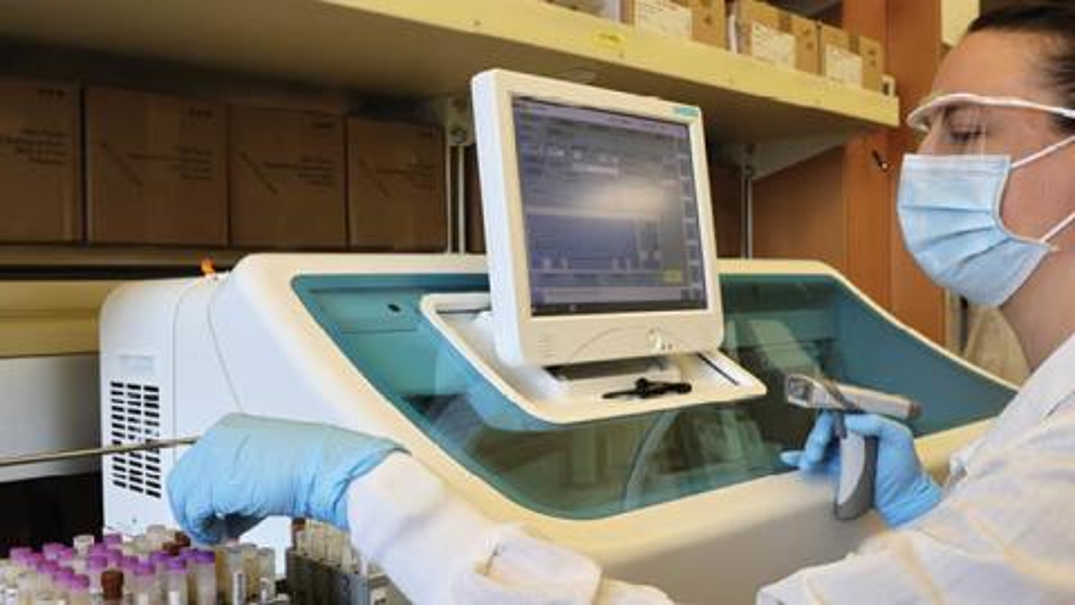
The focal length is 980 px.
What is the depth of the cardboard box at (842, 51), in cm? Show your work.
Edges: (840, 28), (841, 82)
True size ≈ 12.1 cm
Size in the image = √((841 − 840)² + (82 − 28)²) = 54 px
Distance from the camera = focal length × true size / size in the image = 980 × 12.1 / 54 = 219.6 cm
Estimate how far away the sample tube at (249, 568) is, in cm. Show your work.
Edges: (247, 543), (255, 599)
True size ≈ 5.0 cm
Size in the image = √((255 − 247)² + (599 − 543)²) = 57 px
Distance from the camera = focal length × true size / size in the image = 980 × 5.0 / 57 = 86.0 cm
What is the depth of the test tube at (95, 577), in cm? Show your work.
Edges: (97, 556), (95, 599)
True size ≈ 3.8 cm
Size in the image = √((97 − 95)² + (599 − 556)²) = 43 px
Distance from the camera = focal length × true size / size in the image = 980 × 3.8 / 43 = 86.6 cm
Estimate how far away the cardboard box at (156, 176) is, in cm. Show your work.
Edges: (156, 93), (156, 245)
True size ≈ 22.1 cm
Size in the image = 245 − 93 = 152 px
Distance from the camera = focal length × true size / size in the image = 980 × 22.1 / 152 = 142.5 cm
